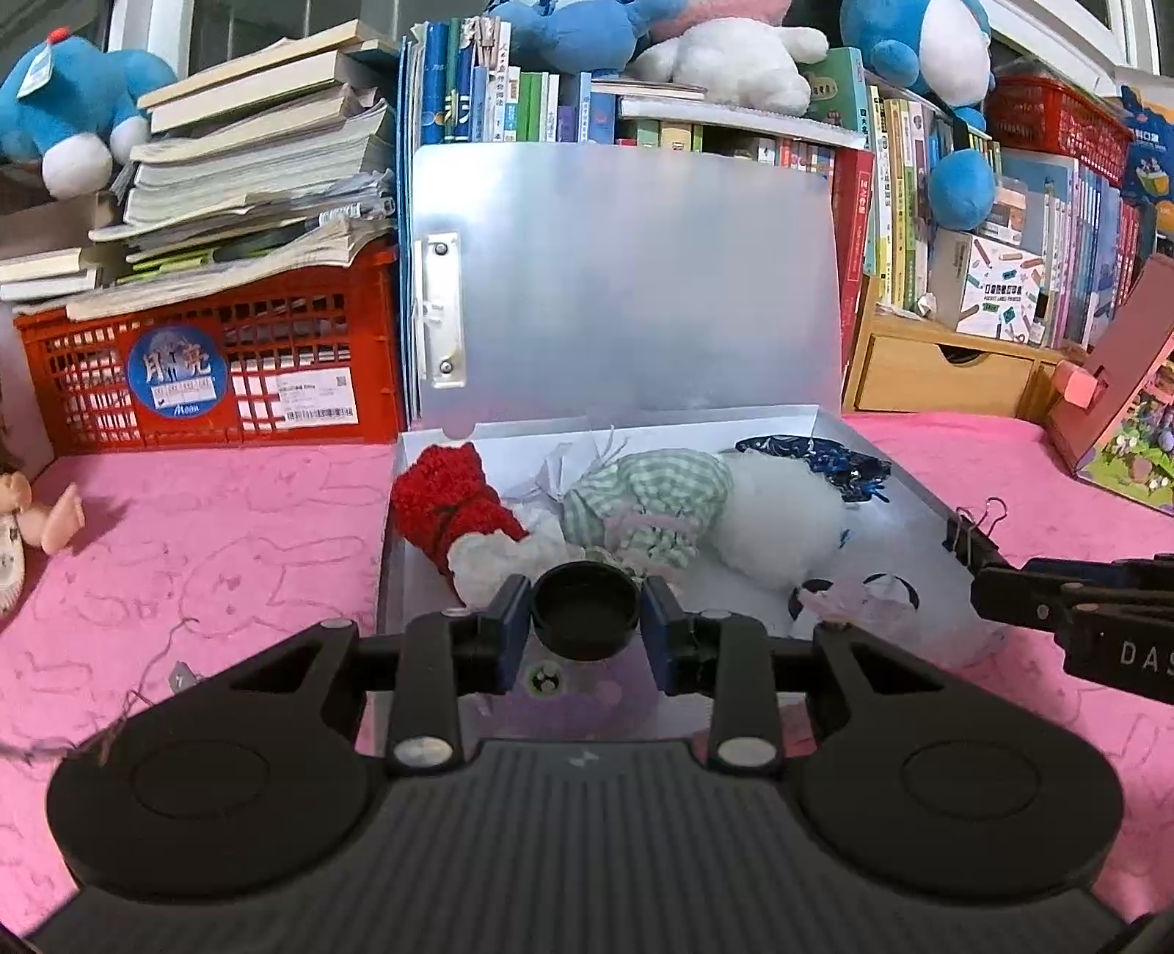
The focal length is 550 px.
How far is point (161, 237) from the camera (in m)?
0.263
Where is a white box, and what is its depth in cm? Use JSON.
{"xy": [984, 282], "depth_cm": 40.0}
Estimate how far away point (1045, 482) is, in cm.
36.7
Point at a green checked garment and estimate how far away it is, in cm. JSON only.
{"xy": [646, 508], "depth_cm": 25.2}
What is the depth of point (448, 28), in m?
0.266
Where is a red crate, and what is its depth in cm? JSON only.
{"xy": [307, 319], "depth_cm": 33.4}
